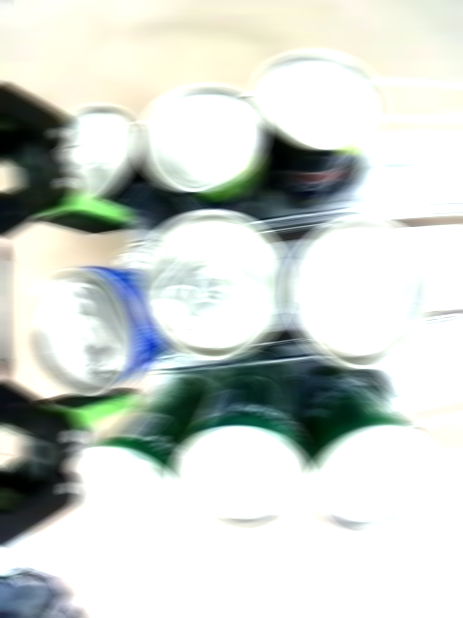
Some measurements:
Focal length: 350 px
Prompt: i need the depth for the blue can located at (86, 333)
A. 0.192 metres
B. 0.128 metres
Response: B

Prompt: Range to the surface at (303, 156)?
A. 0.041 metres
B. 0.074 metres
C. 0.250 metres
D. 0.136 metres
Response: D

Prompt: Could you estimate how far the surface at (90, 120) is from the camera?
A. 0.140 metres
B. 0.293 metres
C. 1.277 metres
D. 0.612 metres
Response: A

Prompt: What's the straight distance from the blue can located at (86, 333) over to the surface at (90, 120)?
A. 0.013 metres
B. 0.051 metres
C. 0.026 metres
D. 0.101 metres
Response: D

